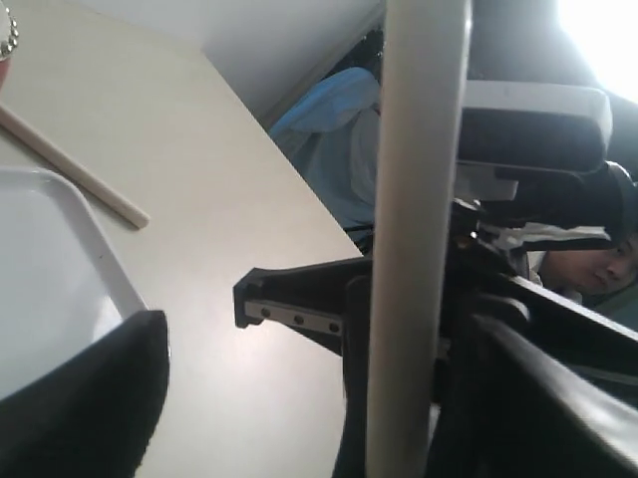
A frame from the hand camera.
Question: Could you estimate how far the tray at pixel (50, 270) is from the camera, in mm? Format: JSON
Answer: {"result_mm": 350}

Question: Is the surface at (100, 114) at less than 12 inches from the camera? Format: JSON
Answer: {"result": false}

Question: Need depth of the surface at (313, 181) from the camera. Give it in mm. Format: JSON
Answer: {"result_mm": 1997}

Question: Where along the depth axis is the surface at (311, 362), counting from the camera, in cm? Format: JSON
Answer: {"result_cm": 53}

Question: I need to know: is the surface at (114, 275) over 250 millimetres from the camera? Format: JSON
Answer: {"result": true}

